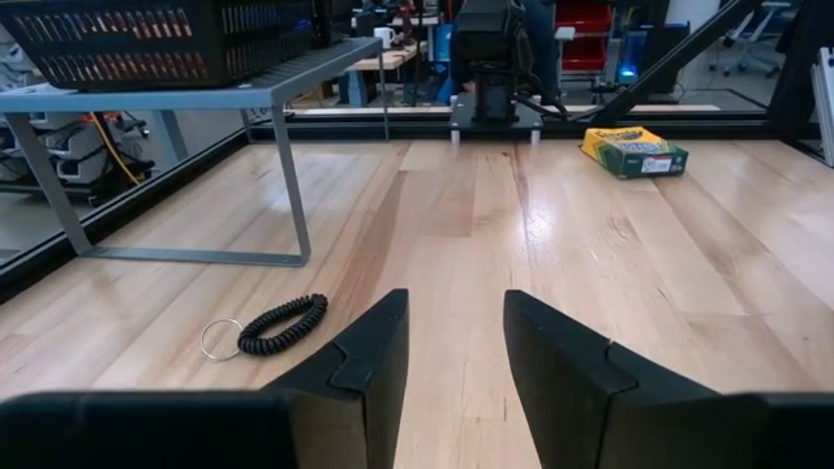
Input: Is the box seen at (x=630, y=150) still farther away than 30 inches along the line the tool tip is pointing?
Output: No.
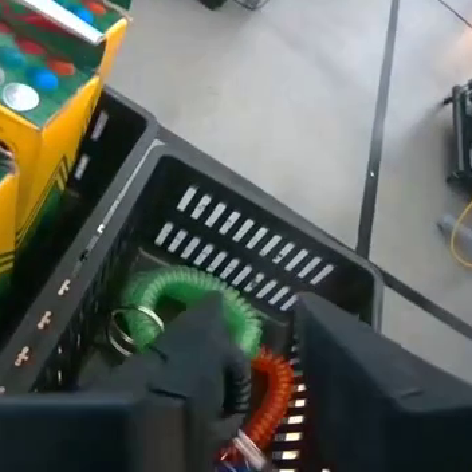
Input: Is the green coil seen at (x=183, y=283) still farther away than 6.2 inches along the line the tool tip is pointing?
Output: No.
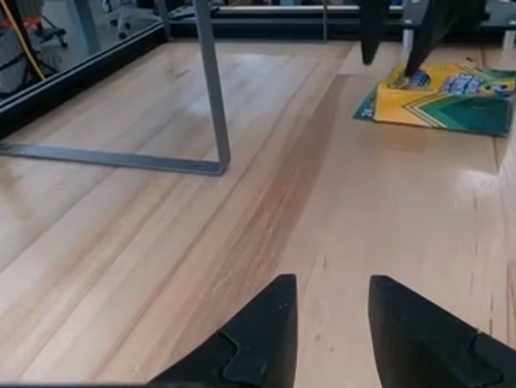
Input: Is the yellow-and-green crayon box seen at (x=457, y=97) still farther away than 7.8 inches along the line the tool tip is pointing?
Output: Yes.
